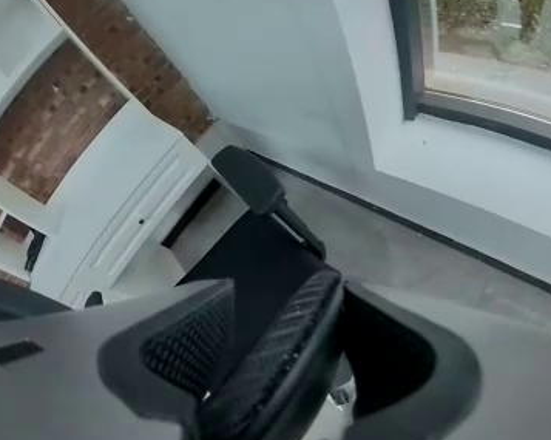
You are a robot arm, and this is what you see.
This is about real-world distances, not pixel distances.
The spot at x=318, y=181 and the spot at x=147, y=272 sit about 98 cm from each other.
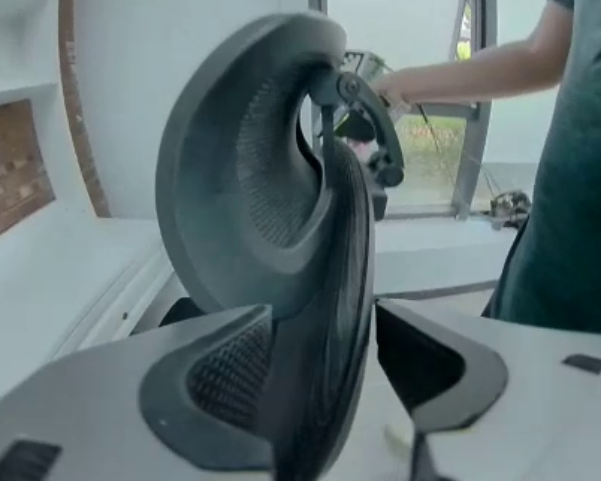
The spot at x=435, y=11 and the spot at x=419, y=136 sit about 71 cm from each other.
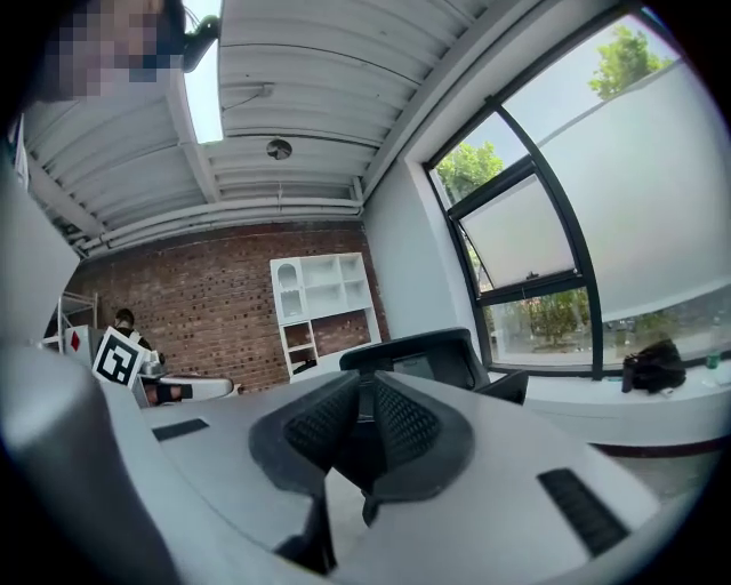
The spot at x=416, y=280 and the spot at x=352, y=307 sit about 72 cm from each other.
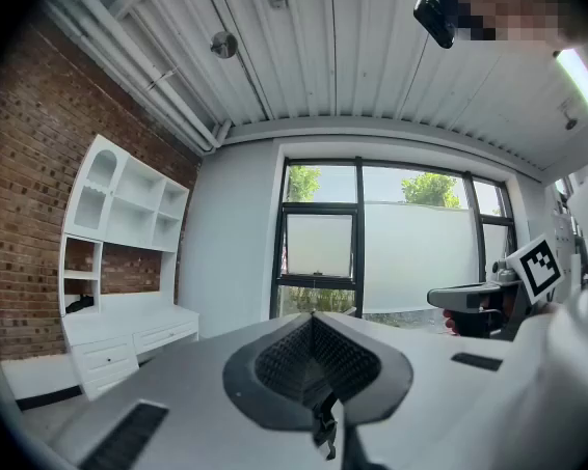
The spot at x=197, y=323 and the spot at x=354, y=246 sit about 167 cm from each other.
